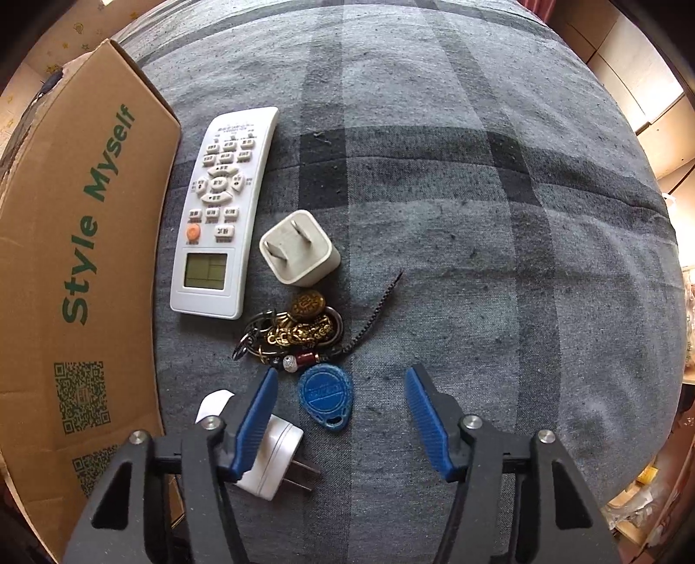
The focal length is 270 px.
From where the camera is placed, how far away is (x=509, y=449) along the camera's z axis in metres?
0.063

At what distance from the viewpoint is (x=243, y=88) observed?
152 mm

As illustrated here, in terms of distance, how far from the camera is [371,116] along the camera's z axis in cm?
13.6

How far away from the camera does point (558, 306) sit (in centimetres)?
11.3

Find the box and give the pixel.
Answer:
[83,260]

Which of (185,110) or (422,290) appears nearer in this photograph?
(422,290)

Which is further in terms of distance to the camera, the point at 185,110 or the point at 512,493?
the point at 185,110

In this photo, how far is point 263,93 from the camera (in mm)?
148

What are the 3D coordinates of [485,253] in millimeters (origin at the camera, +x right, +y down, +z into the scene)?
(72, -24, 121)

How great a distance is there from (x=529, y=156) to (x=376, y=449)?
0.651 feet

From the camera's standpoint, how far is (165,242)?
141 mm

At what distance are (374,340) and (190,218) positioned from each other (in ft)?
0.392

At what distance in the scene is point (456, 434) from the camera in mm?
70

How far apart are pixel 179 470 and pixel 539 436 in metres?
0.116

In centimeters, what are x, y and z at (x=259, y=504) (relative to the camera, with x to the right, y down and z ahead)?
(-5.0, 12.0, 11.8)

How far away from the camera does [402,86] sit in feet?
0.452

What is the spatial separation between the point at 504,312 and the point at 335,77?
192mm
